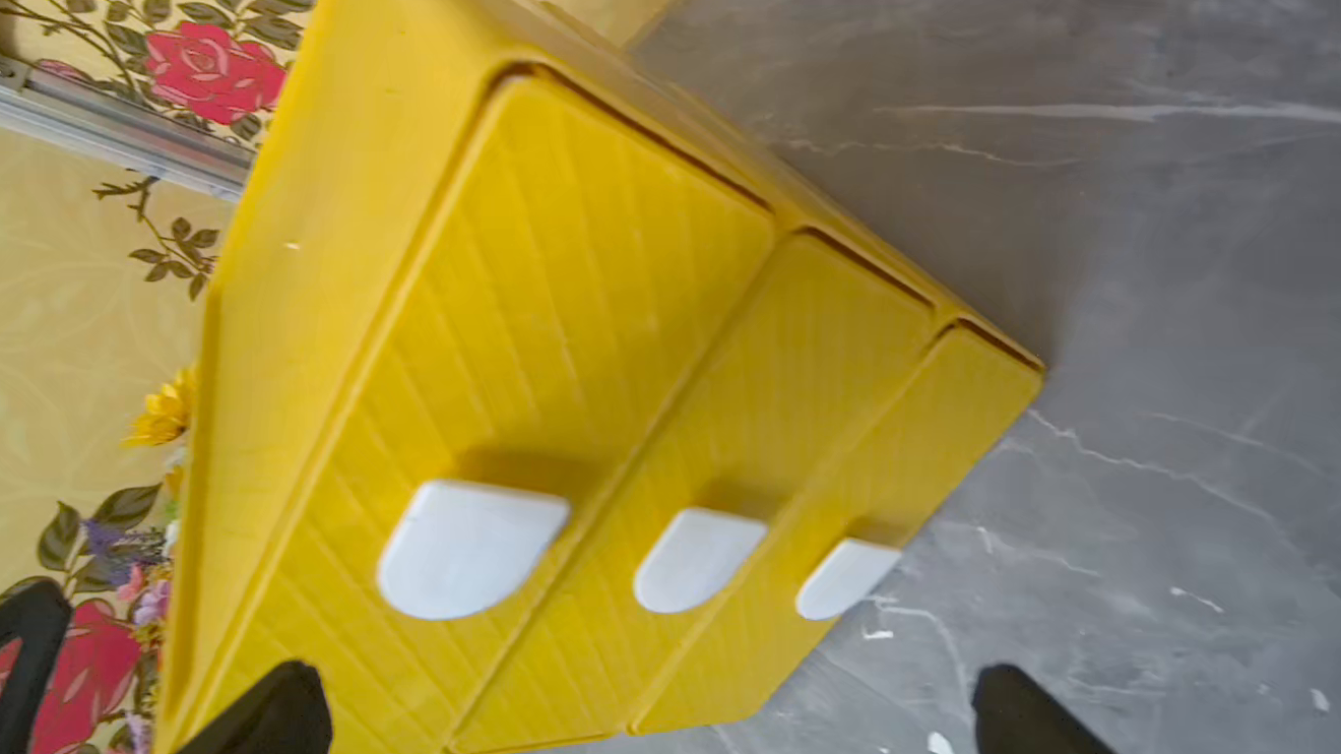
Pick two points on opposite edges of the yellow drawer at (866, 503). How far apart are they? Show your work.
Physical size ≈ 17.8 cm
Endpoints: (669, 730), (1002, 349)
Apparent size = √((1002 - 669)² + (730 - 349)²) = 506 px
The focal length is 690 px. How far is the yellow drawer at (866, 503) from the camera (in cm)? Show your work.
Depth = focal length × physical size / apparent size = 690 × 17.8 / 506 = 24.3 cm
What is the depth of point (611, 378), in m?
0.147
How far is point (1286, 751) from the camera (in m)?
0.178
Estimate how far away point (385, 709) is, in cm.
17.4
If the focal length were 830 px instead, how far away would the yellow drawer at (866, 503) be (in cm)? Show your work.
Depth = focal length × physical size / apparent size = 830 × 17.8 / 506 = 29.2 cm
